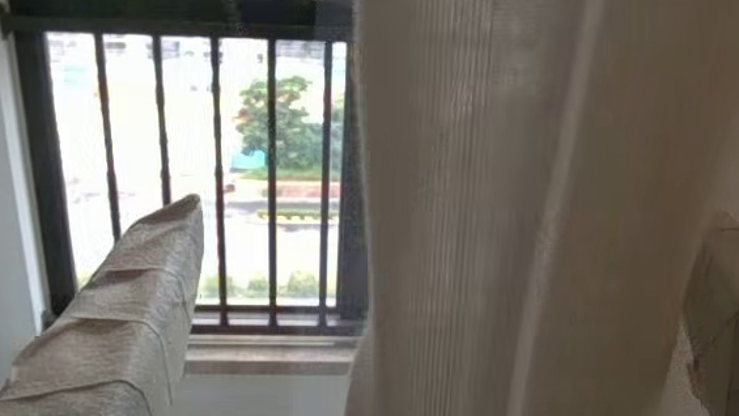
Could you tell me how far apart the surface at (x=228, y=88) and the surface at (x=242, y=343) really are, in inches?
22.2 in
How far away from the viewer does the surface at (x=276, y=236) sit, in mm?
1863 mm
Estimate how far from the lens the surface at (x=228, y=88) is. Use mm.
1733 mm
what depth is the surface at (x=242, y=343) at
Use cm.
188.1 cm
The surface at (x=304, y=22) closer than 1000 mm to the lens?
no
